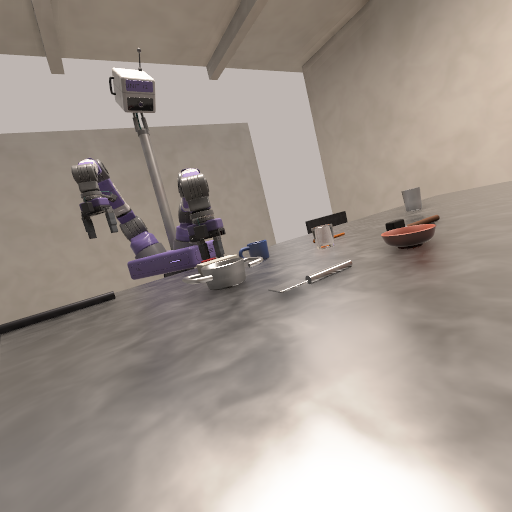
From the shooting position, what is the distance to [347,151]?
4.05m

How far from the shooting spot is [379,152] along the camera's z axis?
363.8 centimetres

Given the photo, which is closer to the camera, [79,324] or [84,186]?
[79,324]

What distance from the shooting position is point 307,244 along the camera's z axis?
912 mm

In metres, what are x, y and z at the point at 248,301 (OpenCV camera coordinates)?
(-0.011, 0.067, 0.410)

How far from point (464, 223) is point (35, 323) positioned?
1.02 meters

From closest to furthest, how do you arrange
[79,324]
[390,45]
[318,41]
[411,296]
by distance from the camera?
1. [411,296]
2. [79,324]
3. [390,45]
4. [318,41]

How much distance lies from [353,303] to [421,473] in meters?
0.20

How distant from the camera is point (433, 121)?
3021 mm

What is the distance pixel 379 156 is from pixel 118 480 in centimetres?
415.0

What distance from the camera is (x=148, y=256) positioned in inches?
54.77

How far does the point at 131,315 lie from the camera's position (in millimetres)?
508

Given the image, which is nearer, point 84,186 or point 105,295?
point 105,295

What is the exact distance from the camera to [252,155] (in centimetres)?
629.9

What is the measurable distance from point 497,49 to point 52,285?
6217 millimetres

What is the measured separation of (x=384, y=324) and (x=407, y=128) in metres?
3.79

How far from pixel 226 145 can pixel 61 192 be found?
3222 millimetres

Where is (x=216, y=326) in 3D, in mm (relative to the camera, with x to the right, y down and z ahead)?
(-48, 85, 335)

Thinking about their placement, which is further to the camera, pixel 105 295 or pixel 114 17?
pixel 114 17

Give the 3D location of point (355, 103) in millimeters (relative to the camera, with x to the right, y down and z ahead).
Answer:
(1340, -2054, 3741)

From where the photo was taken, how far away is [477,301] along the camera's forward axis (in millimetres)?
236

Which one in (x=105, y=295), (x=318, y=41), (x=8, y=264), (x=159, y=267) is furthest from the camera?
(x=8, y=264)

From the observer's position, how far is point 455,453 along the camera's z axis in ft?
0.37
